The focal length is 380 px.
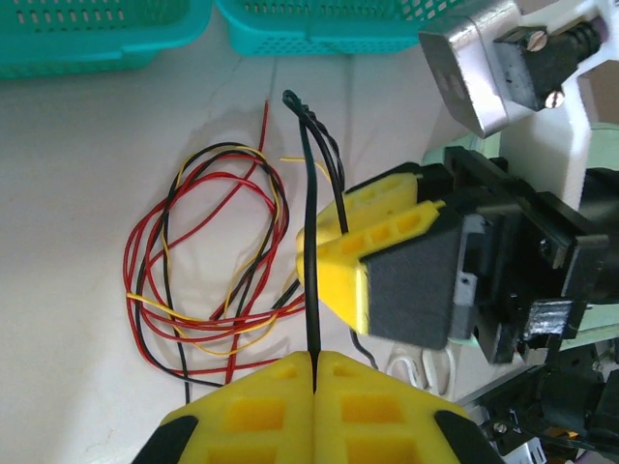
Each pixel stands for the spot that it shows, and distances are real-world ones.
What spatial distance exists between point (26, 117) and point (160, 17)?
12.9 cm

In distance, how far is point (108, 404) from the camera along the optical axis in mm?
297

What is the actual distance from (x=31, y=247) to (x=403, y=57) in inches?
16.05

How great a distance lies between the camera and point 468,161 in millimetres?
170

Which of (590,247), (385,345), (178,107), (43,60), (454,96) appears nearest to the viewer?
(590,247)

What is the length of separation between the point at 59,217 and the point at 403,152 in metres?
0.33

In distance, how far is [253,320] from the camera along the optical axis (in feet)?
1.13

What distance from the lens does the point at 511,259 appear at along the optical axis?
0.14 meters

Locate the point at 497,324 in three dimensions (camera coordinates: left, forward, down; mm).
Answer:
(-71, 144, 35)

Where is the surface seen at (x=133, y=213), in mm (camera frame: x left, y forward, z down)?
(146, 315, -15)

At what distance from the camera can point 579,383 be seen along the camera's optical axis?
40.6 centimetres

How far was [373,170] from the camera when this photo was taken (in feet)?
1.32

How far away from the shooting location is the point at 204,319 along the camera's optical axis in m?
0.33

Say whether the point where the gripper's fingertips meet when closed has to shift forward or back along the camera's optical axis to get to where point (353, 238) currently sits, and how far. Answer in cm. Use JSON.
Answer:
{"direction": "forward", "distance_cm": 5.9}

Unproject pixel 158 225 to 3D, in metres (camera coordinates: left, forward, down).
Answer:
(0.126, 0.314, -0.005)

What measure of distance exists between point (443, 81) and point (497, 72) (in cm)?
2.2

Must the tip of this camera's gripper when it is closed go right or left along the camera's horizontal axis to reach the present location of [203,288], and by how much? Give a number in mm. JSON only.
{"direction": "left", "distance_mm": 94}

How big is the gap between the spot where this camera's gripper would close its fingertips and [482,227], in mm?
82

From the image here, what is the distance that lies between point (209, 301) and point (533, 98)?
28.4 cm

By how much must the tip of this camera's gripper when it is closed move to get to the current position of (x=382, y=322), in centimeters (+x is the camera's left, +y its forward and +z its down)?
(-2.7, 5.7, 0.1)

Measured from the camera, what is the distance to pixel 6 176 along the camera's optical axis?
0.934 feet

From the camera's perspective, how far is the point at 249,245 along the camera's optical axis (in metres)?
0.35

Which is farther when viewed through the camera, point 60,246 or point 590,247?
point 60,246

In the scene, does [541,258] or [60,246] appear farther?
[60,246]

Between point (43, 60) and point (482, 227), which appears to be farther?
point (43, 60)

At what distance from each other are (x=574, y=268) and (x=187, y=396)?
300 mm

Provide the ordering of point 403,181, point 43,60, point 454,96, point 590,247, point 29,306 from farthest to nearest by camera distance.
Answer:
point 29,306 → point 43,60 → point 403,181 → point 454,96 → point 590,247
